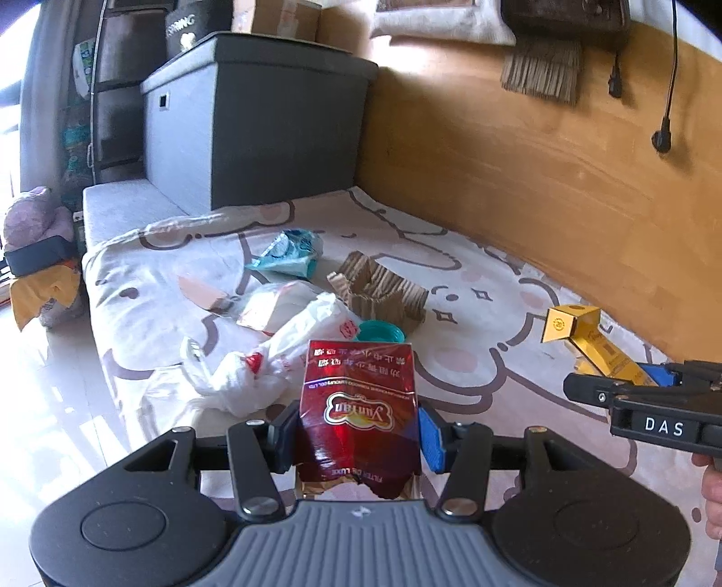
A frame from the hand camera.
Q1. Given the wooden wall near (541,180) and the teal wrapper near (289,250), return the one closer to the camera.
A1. the teal wrapper

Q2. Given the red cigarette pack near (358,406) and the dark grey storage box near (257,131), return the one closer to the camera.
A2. the red cigarette pack

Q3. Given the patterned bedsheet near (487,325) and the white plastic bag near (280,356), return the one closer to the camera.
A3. the white plastic bag

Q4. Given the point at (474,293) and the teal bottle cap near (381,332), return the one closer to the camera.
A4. the teal bottle cap near (381,332)

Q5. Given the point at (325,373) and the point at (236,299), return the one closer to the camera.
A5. the point at (325,373)

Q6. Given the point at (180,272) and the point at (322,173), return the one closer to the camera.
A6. the point at (180,272)

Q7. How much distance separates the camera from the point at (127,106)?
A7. approximately 744 mm

